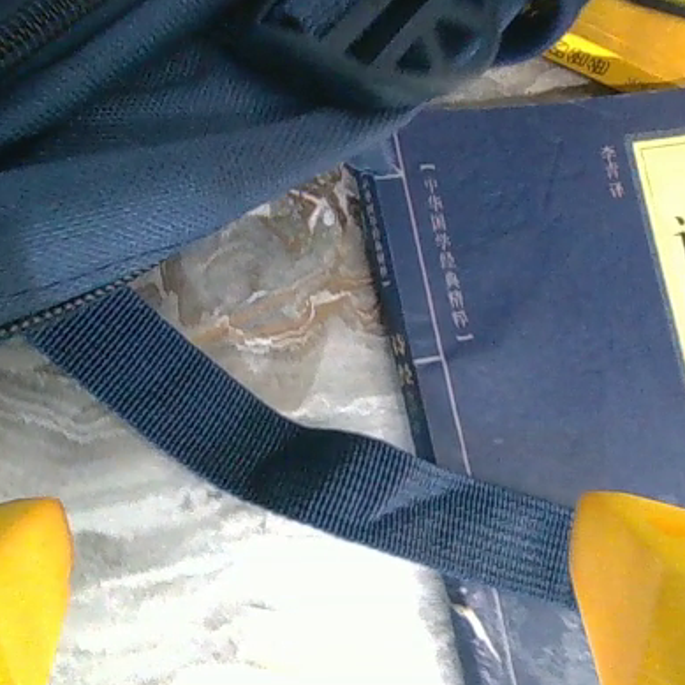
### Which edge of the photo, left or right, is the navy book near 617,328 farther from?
left

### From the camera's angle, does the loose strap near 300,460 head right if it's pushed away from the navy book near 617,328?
no

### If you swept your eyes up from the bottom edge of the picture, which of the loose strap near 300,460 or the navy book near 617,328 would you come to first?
the loose strap

